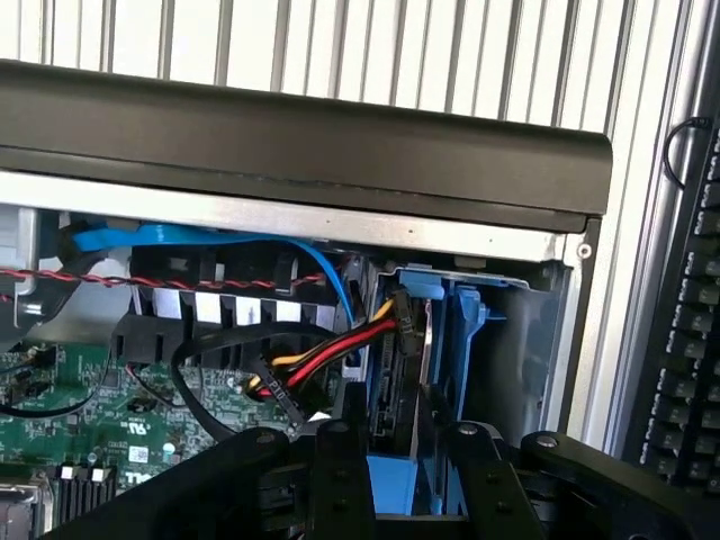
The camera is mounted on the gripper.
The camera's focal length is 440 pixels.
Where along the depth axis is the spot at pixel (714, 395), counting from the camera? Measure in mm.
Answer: about 301 millimeters
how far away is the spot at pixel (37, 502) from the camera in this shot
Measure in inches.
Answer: about 12.2 inches
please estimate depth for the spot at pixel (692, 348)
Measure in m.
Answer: about 0.296 meters
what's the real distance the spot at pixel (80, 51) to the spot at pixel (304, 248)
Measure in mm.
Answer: about 246 millimeters
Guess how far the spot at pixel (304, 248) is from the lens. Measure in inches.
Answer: about 7.7 inches
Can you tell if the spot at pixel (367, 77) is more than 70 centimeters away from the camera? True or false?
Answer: false
